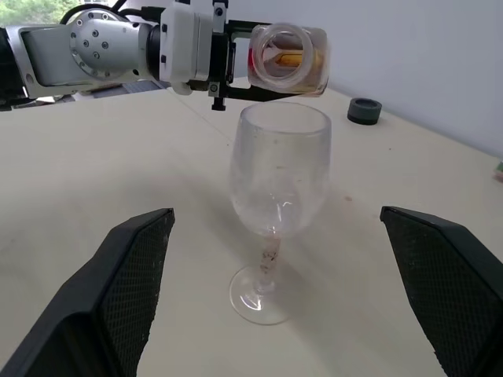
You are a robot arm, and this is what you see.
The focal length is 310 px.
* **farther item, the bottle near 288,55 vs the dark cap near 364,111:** dark cap
